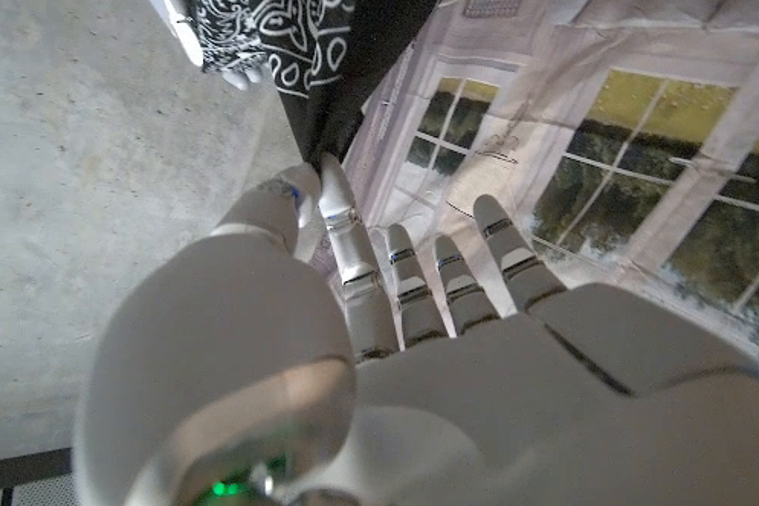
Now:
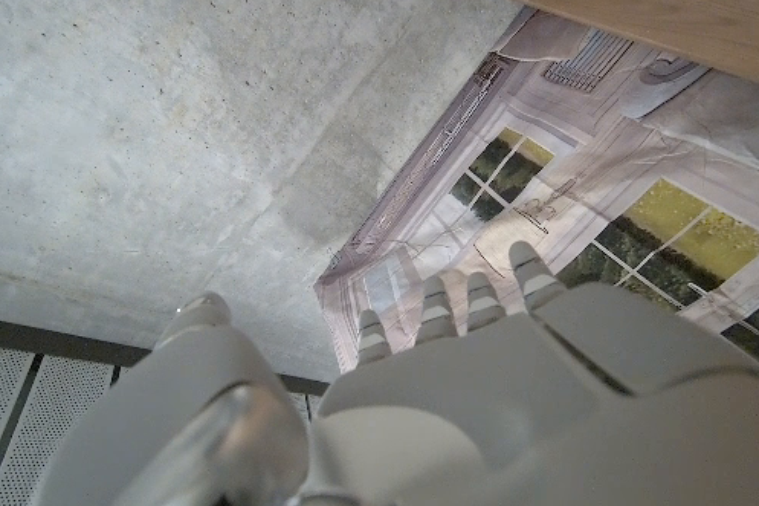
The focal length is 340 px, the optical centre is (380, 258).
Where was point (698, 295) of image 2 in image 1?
[683, 167]
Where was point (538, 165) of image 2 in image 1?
[485, 102]
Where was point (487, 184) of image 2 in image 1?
[441, 138]
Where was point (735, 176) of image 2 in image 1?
[681, 42]
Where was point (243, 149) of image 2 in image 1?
[176, 185]
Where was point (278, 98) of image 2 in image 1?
[199, 119]
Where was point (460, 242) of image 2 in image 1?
[432, 204]
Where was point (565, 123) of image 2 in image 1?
[500, 51]
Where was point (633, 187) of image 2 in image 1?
[586, 88]
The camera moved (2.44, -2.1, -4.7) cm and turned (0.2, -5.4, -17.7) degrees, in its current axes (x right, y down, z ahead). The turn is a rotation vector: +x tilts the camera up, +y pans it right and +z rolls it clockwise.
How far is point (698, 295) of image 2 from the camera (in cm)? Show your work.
Same point in image 1: (683, 167)
Lens distortion: small, but non-square pixels can throw off triangulation
Depth by eye ≈ 43.3 cm
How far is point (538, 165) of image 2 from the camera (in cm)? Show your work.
Same point in image 1: (485, 102)
Lens distortion: small, but non-square pixels can throw off triangulation
Depth by eye ≈ 69.4 cm
